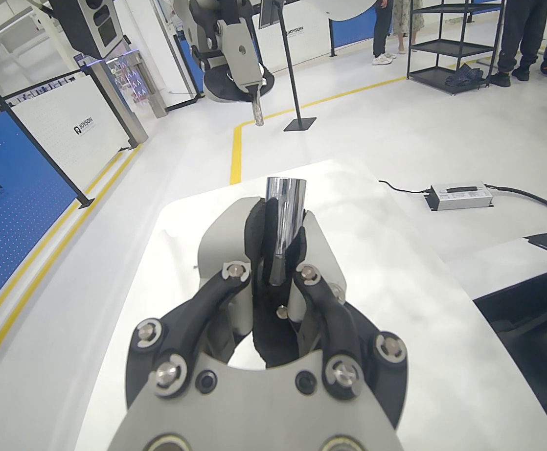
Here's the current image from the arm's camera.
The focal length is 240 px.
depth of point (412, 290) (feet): 1.2
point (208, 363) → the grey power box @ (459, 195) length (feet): 5.0
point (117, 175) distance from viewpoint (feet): 9.1
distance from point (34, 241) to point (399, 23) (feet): 17.3
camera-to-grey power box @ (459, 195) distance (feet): 4.0
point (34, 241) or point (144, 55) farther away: point (144, 55)
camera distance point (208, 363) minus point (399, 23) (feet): -10.6
